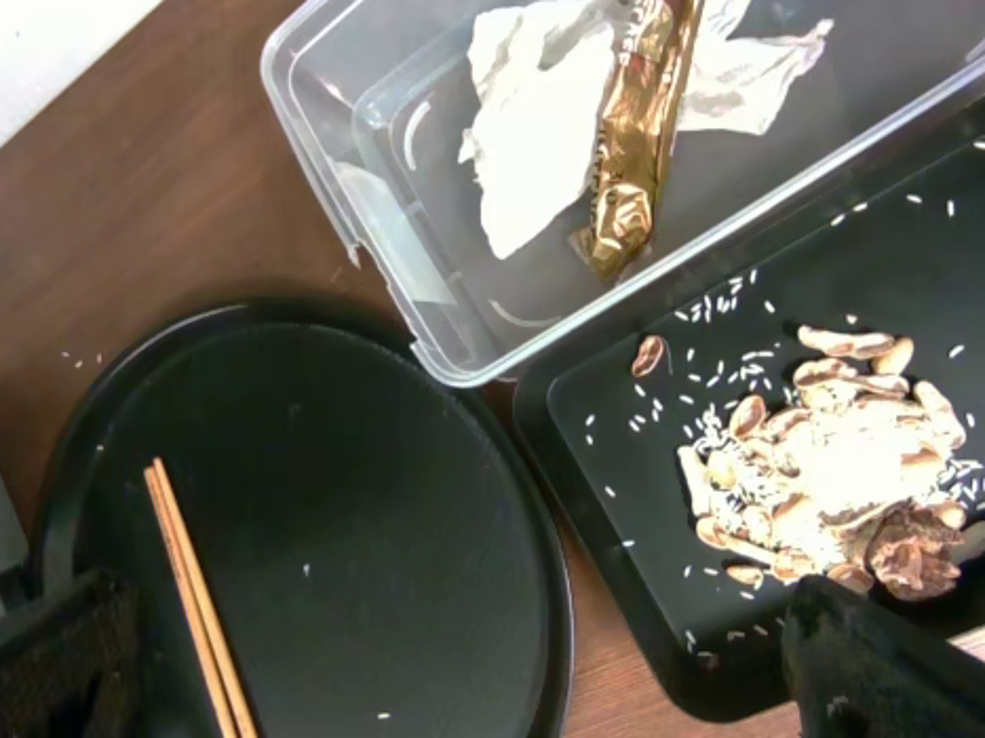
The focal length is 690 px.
> If the gripper moves 400 millimeters in the direction it points, is it still short of the black rectangular tray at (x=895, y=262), or not?
No.
> how far in front of the tool tip is the brown scrap at (x=652, y=346), along the approach
(Unit: millimeters) No need to be exact.
250
> I'm aiming for the brown scrap at (x=652, y=346): left or right from here?
right
> teleop check: sideways distance from claw to the black rectangular tray? (Unit: millimeters) No need to be exact. Use signs: + is right.
+205
